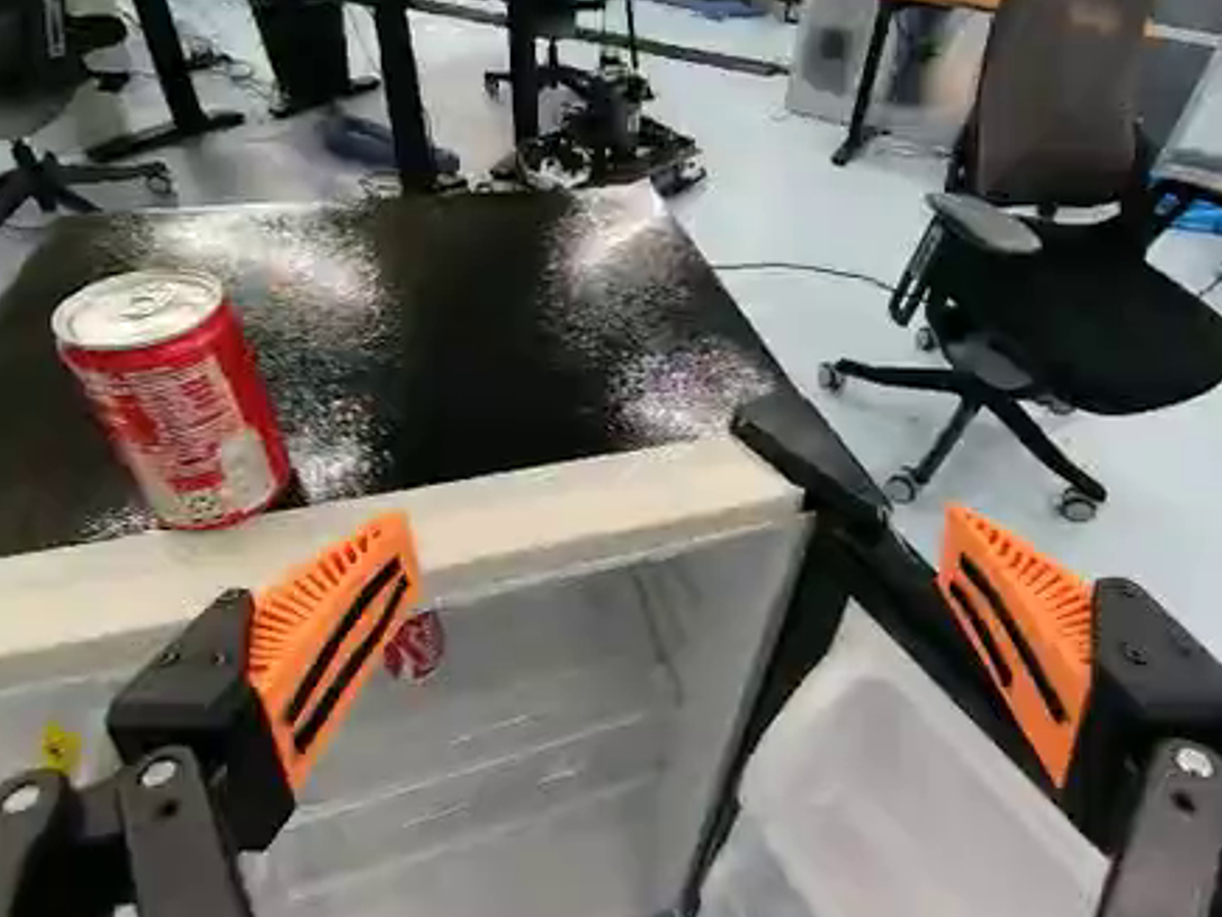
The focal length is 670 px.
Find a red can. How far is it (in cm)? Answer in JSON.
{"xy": [152, 343], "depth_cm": 24.0}
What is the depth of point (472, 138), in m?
2.799
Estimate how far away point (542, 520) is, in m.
0.313
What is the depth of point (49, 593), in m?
0.260
